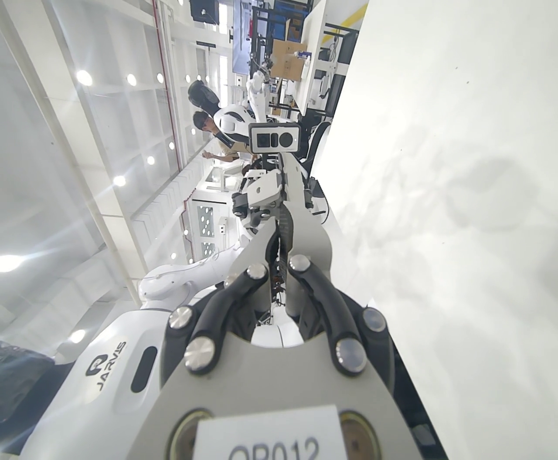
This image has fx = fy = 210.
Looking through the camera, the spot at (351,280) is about 1.727 meters away.
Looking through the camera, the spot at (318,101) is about 2.837 meters away.
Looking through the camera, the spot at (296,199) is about 0.157 meters away.
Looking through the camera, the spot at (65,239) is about 3.338 meters away.
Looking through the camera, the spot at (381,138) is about 0.322 meters away.
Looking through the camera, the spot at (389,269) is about 0.271 meters away.
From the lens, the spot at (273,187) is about 0.150 meters away.
